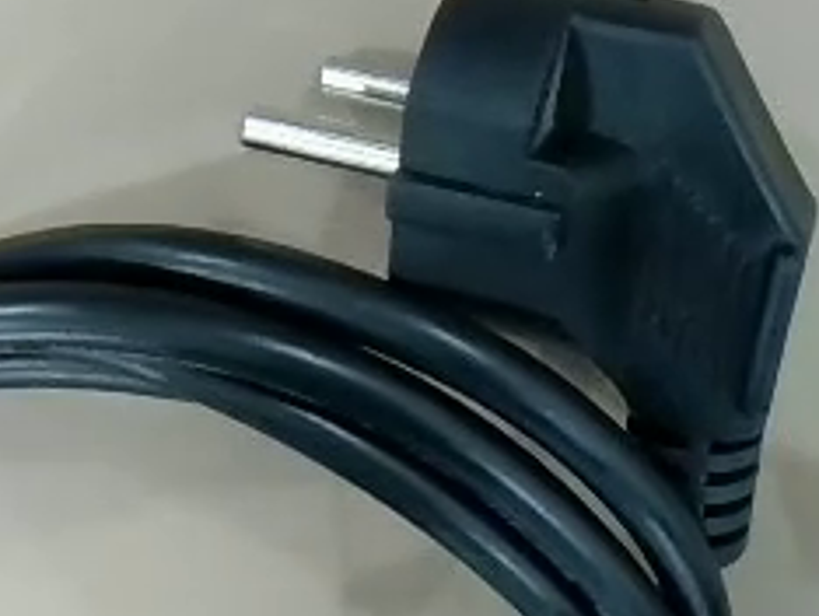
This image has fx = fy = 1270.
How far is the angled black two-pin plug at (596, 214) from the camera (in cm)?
11.7
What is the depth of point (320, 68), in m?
0.135
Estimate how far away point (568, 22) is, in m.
0.107
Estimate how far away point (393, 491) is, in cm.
12.1
